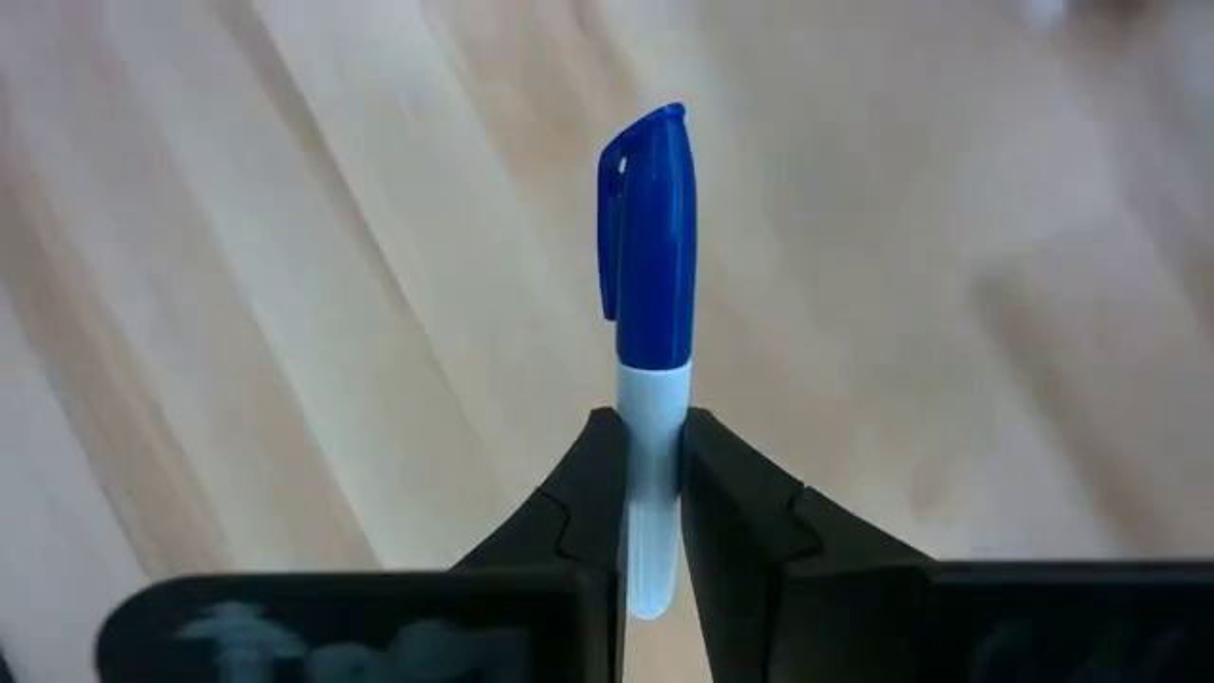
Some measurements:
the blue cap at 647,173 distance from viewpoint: 8.8 centimetres
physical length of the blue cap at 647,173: 3.7 centimetres
